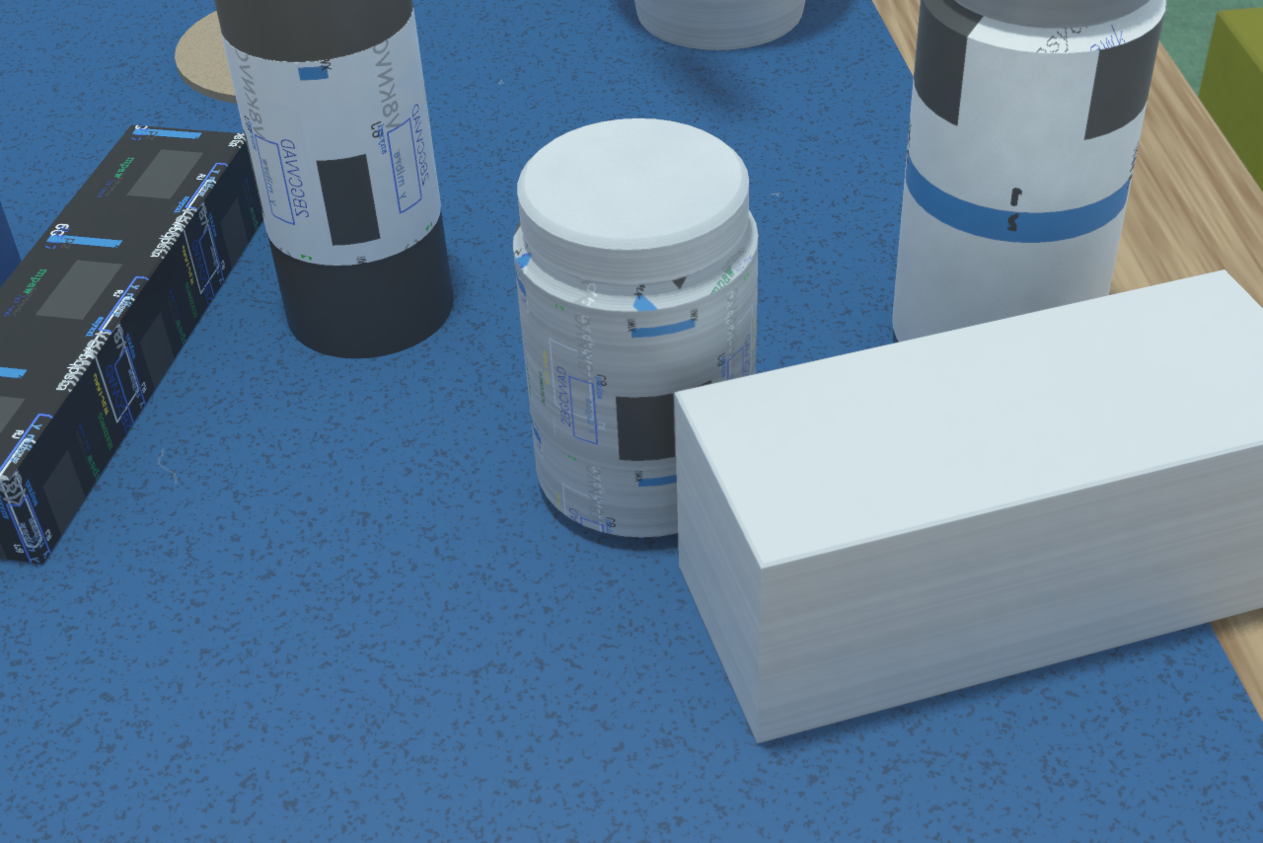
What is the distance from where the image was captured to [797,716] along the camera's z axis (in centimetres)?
42.8

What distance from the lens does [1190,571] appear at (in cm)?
43.8

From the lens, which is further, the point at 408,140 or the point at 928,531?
the point at 408,140

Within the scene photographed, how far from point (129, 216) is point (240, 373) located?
0.069 metres

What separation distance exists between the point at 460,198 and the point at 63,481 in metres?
0.202

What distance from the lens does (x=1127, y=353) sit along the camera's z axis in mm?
439

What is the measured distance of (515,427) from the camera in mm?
530

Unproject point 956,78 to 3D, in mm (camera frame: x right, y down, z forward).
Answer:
(93, -99, 464)

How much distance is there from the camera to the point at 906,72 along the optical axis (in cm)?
69.2

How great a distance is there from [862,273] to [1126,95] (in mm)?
143

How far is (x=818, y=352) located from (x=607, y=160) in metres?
0.139

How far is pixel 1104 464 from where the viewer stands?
0.407 m

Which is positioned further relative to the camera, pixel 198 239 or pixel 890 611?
pixel 198 239

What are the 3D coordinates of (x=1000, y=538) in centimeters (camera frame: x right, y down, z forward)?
(9.2, 2.9, 40.5)

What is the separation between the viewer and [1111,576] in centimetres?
42.9

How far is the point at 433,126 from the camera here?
67.3cm

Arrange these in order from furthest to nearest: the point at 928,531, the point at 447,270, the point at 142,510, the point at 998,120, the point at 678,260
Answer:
the point at 447,270 > the point at 142,510 > the point at 998,120 > the point at 678,260 > the point at 928,531
